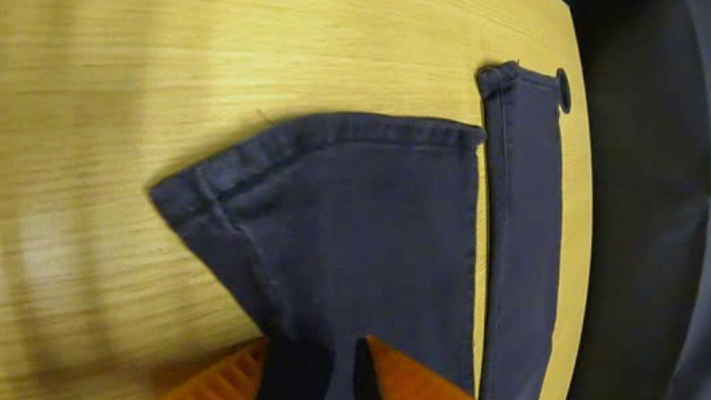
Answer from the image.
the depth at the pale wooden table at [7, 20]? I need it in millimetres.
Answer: 71 mm
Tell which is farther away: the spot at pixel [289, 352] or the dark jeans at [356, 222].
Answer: The dark jeans at [356, 222]
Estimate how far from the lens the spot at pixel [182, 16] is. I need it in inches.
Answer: 4.2 in
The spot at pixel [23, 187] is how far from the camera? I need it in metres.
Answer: 0.081 m
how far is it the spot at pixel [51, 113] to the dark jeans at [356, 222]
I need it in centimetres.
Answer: 11.0 cm
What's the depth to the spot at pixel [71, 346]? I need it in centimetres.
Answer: 9.0 cm
